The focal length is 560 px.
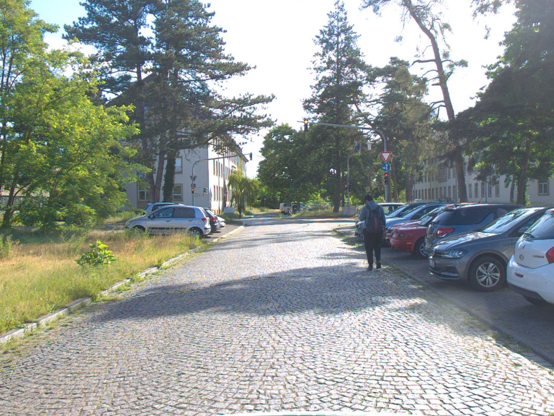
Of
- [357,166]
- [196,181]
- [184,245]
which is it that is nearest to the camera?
[184,245]

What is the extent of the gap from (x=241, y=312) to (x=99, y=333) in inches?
75.2

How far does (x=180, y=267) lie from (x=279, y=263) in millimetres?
2699

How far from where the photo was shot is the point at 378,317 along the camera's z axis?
745 centimetres

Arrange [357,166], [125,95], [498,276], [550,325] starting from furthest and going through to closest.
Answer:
[357,166] > [125,95] > [498,276] > [550,325]

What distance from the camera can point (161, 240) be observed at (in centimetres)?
2045

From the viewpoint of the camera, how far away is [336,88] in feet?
211

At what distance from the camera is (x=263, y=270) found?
1281cm

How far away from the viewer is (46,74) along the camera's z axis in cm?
2324

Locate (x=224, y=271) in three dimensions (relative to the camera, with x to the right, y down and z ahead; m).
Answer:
(-1.22, 1.41, 13.11)

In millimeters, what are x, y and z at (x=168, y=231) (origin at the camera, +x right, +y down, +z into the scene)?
(-4761, 983, 24659)

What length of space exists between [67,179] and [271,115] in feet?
78.8

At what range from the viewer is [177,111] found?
46616 millimetres

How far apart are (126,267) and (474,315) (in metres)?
7.53

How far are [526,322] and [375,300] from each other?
93.0 inches

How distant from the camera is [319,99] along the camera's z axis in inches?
2648

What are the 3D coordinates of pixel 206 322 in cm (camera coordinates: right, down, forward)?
(-93, 143, 743)

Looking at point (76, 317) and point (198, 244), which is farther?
point (198, 244)

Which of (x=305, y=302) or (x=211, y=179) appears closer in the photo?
(x=305, y=302)

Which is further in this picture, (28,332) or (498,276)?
(498,276)

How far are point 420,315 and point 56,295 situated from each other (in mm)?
5662

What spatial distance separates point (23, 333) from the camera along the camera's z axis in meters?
7.14

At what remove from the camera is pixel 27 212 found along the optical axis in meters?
23.1
